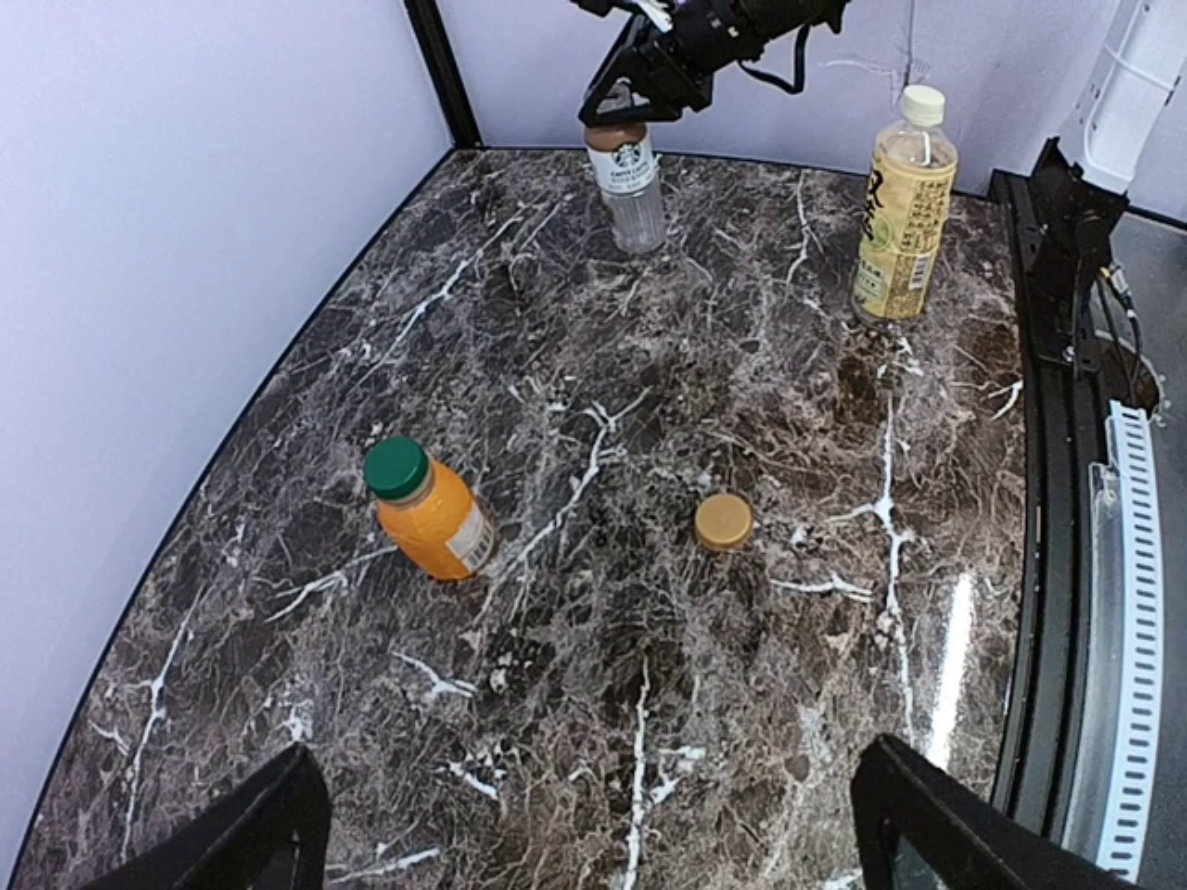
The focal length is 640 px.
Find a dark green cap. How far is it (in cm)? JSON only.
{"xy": [397, 462], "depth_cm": 36.9}
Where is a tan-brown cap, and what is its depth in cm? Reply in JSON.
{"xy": [724, 514], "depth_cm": 42.5}
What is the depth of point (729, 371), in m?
0.506
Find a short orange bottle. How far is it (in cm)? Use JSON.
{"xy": [431, 514], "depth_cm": 38.4}
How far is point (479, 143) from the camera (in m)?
0.873
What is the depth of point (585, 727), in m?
0.374
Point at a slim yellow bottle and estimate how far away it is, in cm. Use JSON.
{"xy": [913, 175], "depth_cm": 36.8}
